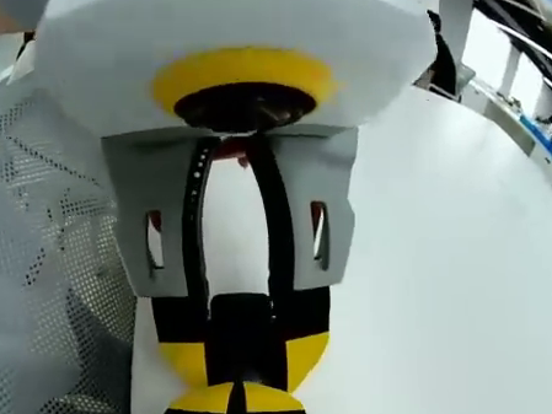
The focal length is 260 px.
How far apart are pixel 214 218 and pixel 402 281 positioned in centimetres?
16.0

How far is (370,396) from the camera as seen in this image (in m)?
0.122

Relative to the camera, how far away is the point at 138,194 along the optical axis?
0.278ft

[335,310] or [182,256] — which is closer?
[182,256]

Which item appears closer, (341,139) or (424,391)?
(341,139)

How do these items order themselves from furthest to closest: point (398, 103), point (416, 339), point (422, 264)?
point (398, 103), point (422, 264), point (416, 339)

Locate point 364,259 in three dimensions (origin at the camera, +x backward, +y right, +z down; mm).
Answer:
(-193, 70, 39)

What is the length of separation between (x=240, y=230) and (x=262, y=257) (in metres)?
0.029

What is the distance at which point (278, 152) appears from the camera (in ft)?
0.297

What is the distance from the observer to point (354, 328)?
153 mm

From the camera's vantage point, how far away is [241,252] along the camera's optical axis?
7.28 inches

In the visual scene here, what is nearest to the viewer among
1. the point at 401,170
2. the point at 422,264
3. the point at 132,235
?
the point at 132,235

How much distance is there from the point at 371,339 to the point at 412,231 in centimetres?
11.8

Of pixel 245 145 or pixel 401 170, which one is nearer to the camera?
pixel 245 145

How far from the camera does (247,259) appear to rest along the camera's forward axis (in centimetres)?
18.1

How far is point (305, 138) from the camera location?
90mm

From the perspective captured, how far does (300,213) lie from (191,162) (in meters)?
0.043

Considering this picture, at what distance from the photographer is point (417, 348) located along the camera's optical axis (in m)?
0.146

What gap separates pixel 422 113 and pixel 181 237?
1.891 ft

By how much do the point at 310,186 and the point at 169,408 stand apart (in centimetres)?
9.5

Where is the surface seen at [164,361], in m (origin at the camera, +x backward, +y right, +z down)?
(-0.122, -0.064, 0.090)

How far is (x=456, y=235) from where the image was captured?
0.757 feet

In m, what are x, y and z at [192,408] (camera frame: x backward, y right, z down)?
(-0.065, -0.027, 0.068)
